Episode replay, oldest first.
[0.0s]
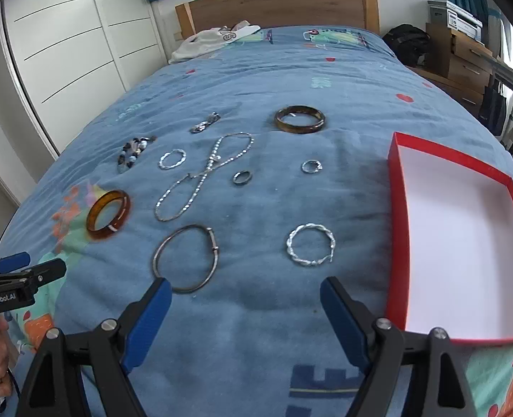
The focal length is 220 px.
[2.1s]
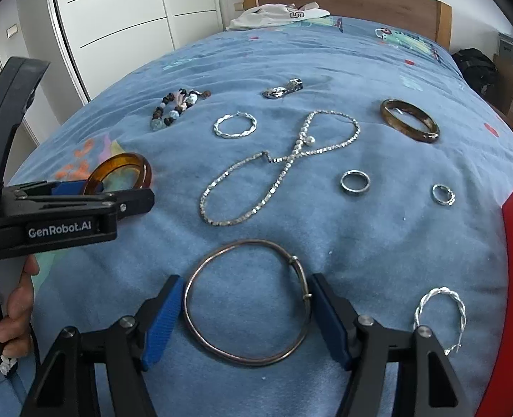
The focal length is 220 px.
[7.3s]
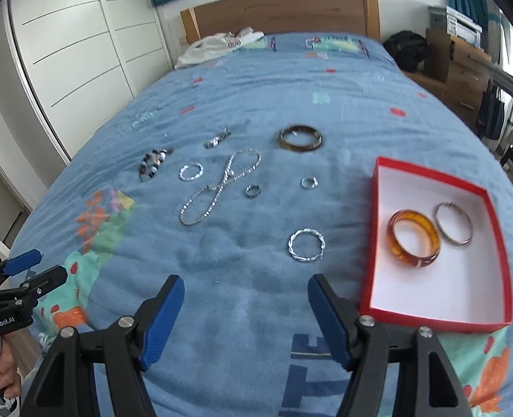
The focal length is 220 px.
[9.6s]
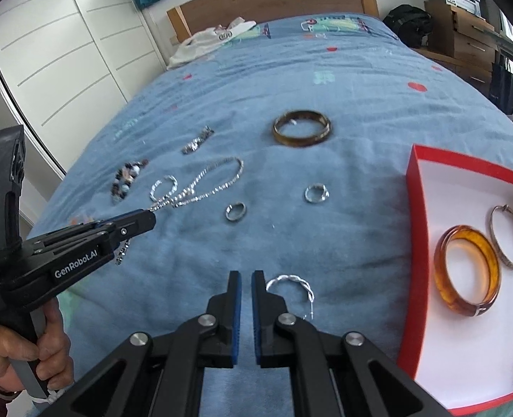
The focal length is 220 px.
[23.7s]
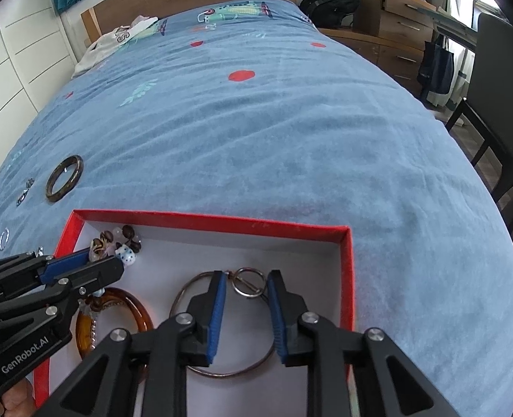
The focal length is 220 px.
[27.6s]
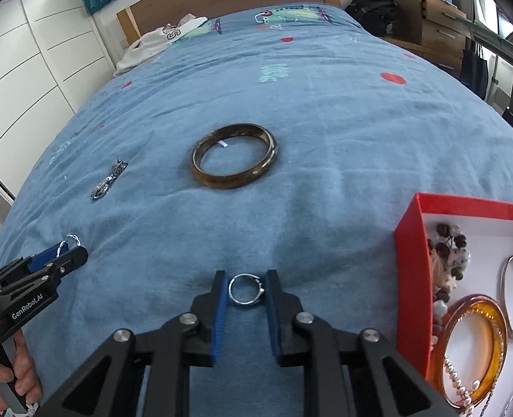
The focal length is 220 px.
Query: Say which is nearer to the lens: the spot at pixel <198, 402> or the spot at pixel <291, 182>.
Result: The spot at pixel <198, 402>
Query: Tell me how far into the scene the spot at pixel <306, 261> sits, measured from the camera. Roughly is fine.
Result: 114 millimetres
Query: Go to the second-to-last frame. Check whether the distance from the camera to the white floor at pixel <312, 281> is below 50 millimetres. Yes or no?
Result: No
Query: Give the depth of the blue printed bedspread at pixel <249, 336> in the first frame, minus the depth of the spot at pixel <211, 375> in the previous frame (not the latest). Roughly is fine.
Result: 35 millimetres
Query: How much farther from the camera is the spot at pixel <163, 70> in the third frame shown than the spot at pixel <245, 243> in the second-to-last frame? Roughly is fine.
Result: 1413 millimetres
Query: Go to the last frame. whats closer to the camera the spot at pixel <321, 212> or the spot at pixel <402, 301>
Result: The spot at pixel <402, 301>
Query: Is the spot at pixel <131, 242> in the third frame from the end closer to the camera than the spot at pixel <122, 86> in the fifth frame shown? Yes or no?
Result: Yes
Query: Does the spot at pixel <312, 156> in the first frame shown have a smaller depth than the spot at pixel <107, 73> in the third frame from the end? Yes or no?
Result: Yes
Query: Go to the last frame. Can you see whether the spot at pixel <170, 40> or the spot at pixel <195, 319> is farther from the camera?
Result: The spot at pixel <170, 40>
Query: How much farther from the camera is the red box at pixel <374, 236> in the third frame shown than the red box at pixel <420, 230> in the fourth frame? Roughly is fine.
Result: 77 millimetres
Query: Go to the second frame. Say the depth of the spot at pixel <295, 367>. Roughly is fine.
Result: 79 millimetres
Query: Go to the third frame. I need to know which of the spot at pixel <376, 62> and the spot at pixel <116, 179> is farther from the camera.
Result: The spot at pixel <376, 62>
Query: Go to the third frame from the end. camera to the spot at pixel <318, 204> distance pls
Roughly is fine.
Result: 182 millimetres
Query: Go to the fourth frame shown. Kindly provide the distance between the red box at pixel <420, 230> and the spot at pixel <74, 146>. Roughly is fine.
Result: 1379 millimetres
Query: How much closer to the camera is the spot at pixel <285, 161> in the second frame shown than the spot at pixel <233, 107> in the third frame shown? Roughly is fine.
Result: 338 millimetres
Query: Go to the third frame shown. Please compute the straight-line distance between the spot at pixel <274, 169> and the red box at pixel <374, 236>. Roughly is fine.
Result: 169 millimetres
